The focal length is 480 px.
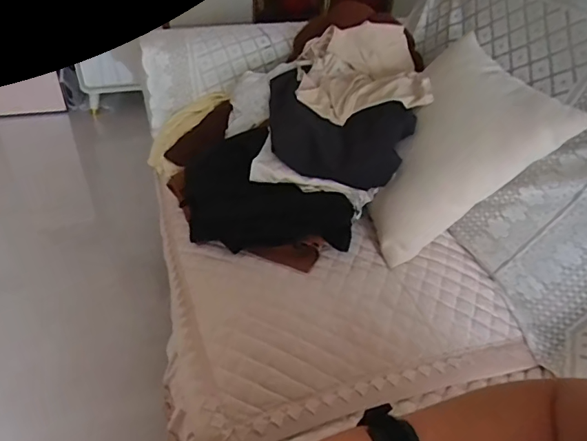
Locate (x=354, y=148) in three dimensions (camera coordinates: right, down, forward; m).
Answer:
(0.117, -0.138, 0.924)

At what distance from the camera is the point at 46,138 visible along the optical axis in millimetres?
2342

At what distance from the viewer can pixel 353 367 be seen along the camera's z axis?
74.5 cm

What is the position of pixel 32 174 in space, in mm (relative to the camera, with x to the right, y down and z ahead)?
(-1314, -231, 2426)

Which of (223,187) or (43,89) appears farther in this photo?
(43,89)

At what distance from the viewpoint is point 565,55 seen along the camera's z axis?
85.9 cm

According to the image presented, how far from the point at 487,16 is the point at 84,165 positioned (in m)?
2.050

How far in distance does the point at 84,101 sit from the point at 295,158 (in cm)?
169.7

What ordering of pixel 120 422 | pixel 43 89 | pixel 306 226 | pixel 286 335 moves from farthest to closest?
pixel 43 89
pixel 120 422
pixel 306 226
pixel 286 335

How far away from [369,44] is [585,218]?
0.596 m

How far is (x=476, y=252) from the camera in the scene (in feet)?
3.059

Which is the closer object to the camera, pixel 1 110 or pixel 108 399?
pixel 108 399

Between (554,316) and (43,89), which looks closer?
(554,316)

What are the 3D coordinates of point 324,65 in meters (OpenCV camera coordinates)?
(0.069, -0.350, 1.085)

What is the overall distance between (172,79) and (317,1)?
1.186m

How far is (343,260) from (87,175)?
1.984 m

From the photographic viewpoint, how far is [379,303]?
2.676 feet

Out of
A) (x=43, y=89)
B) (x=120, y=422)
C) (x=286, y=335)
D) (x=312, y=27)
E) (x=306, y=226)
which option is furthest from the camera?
(x=43, y=89)

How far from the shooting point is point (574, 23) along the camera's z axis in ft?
2.730

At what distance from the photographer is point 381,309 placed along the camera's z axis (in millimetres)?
809

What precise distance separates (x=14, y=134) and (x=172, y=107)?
4.721ft

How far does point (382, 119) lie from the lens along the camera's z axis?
91.2 centimetres

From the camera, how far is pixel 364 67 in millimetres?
1114
